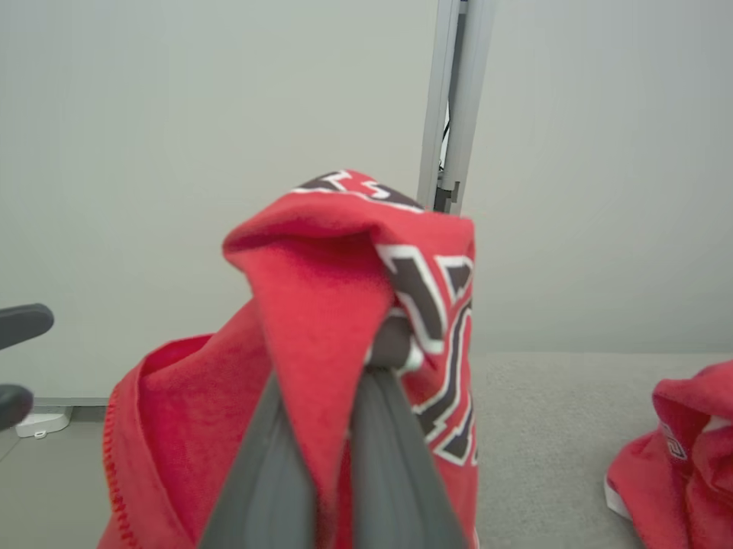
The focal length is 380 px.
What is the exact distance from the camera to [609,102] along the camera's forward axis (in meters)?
0.578

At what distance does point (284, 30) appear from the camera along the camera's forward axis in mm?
482

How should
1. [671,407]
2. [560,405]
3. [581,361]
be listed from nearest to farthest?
1. [671,407]
2. [560,405]
3. [581,361]

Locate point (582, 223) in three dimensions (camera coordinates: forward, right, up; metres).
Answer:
(0.659, 0.366, 0.087)

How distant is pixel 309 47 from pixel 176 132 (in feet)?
0.728

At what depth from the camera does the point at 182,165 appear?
20.91 inches

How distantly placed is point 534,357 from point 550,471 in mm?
184

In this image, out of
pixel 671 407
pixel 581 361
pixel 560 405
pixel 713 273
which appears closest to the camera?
pixel 671 407

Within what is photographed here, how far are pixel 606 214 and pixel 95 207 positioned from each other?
0.832 m

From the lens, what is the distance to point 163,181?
0.536 metres

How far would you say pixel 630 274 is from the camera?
0.716 metres

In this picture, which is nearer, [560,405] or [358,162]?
[560,405]

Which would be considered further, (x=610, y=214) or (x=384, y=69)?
(x=610, y=214)

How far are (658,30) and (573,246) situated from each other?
0.337 metres

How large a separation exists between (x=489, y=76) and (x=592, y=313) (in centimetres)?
48.6

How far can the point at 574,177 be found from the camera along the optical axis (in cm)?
62.2

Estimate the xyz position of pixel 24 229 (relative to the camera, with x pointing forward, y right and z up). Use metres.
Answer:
(0.531, -0.537, 0.070)

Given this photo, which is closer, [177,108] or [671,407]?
[671,407]

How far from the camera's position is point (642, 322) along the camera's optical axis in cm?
76.8

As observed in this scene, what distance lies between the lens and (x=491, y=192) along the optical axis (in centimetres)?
61.8

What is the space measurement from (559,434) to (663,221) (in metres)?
0.552

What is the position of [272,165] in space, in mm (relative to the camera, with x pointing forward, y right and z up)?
(549, -142, 165)

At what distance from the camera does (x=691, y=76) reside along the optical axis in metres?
0.575
